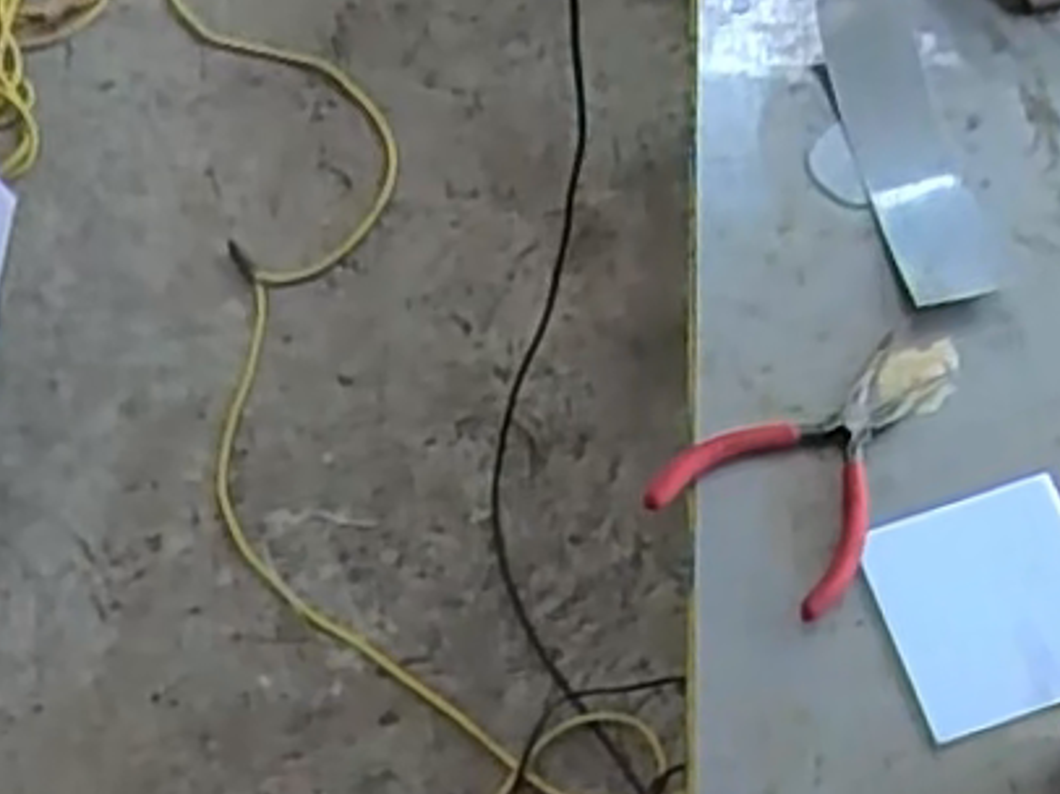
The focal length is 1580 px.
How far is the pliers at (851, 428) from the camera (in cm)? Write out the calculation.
Edges: (645, 505), (954, 346)
True size across the view ≈ 16.4 cm
Apparent size = sqrt((954 - 645)^2 + (505 - 346)^2) = 348 px
Distance from the camera = focal length * true size / apparent size = 1580 * 16.4 / 348 = 74.5 cm
